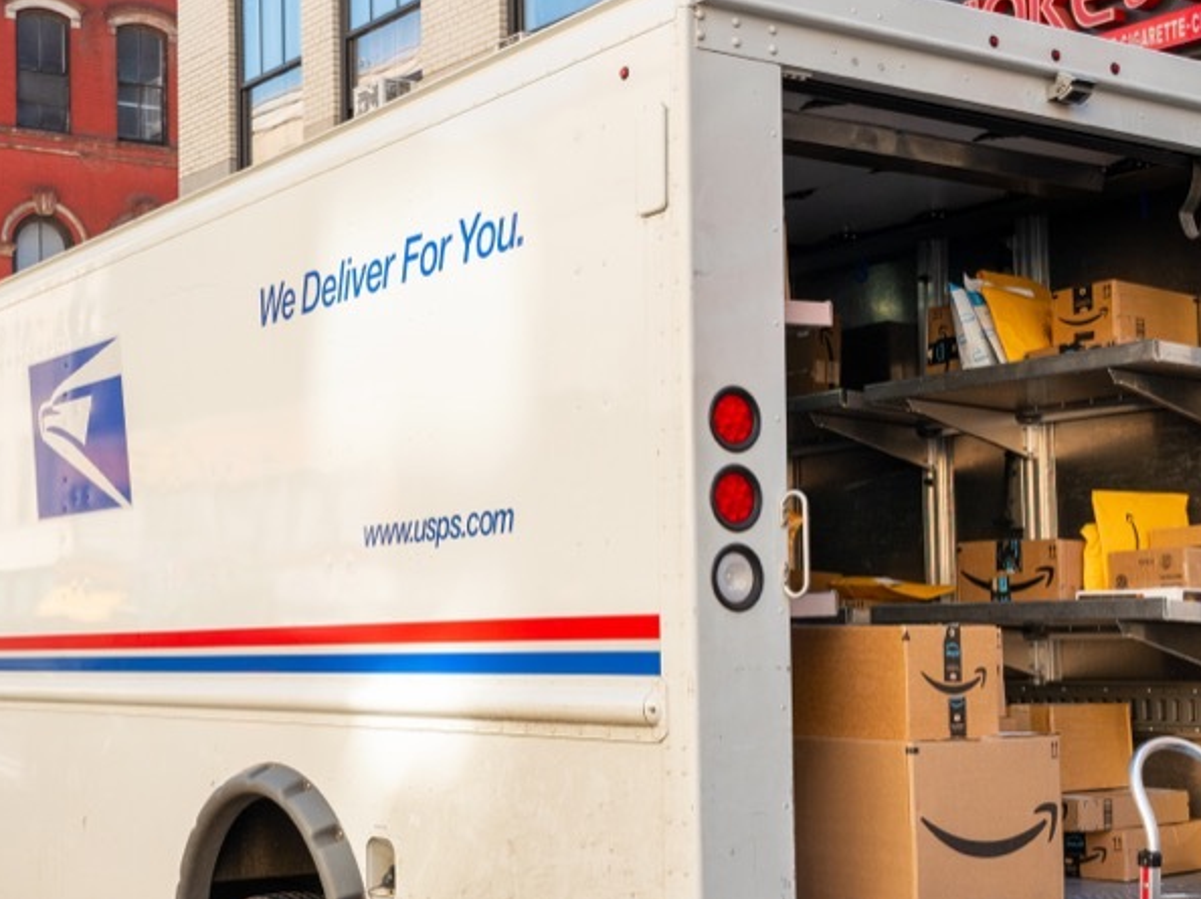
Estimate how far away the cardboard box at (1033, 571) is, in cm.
635.2
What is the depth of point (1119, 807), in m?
5.82
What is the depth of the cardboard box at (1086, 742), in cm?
591.8
